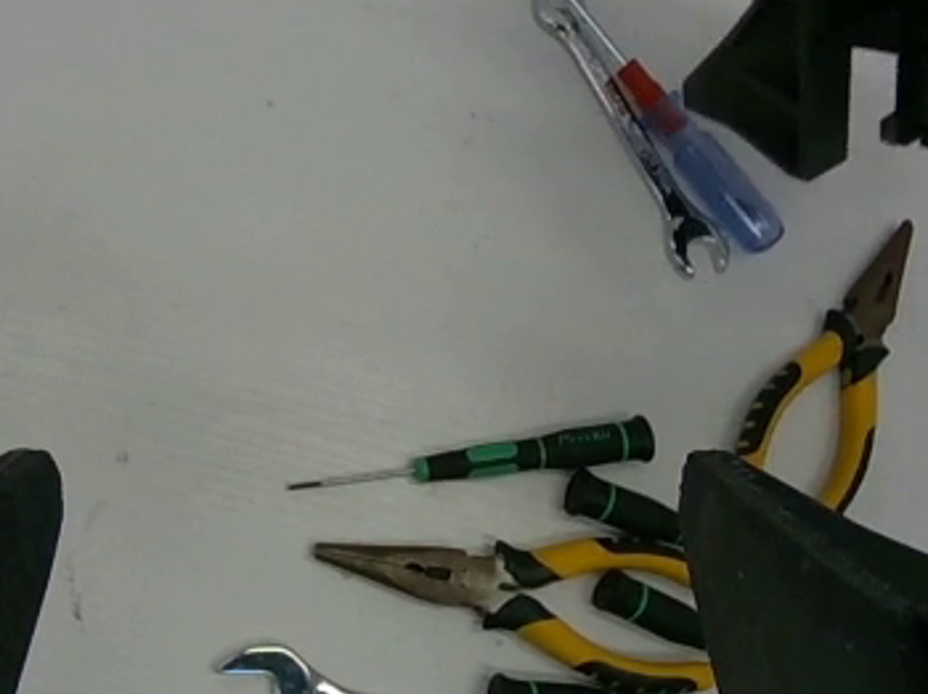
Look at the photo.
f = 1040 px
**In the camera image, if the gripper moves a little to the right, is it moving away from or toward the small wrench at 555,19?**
toward

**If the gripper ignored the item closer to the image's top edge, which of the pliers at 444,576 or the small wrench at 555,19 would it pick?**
the pliers

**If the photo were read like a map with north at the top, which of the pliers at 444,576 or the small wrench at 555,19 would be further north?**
the small wrench

